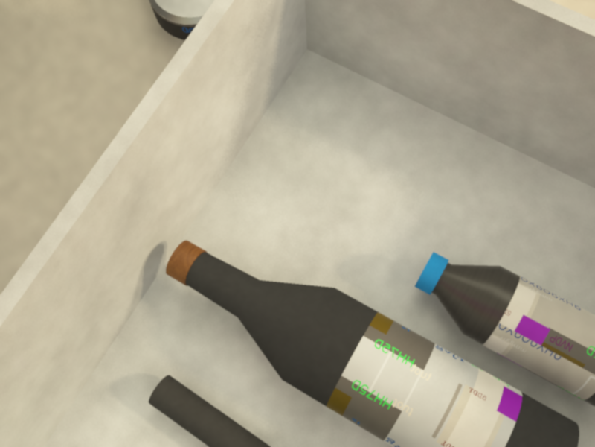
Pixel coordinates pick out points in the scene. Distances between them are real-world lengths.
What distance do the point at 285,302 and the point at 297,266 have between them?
0.258 feet

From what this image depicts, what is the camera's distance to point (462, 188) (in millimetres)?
563

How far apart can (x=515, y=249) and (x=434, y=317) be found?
0.287ft

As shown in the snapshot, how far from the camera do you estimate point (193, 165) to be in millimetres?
504

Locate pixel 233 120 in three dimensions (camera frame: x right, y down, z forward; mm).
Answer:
(-50, -81, 535)

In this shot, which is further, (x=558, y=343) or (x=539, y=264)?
(x=539, y=264)

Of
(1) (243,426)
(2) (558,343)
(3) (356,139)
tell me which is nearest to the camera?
(2) (558,343)

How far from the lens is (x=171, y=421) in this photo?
51.2cm

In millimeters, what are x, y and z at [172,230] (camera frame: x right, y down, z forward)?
(-98, 6, 532)

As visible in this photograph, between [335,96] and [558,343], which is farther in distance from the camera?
[335,96]

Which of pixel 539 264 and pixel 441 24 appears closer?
pixel 441 24

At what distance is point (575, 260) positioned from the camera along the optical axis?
1.770 feet

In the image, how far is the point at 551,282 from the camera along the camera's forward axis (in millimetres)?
534

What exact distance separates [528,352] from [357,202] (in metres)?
0.18

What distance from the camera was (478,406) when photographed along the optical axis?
0.43 m

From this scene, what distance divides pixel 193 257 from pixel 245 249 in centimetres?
6.5

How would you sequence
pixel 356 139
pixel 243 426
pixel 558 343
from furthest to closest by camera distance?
1. pixel 356 139
2. pixel 243 426
3. pixel 558 343

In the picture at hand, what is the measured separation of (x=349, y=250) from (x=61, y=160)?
0.861ft

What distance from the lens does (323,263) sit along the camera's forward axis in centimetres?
54.7

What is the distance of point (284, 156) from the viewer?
1.900 ft

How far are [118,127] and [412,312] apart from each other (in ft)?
0.98

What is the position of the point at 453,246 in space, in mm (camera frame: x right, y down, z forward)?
(126, 19, 547)

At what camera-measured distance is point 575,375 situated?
1.524ft
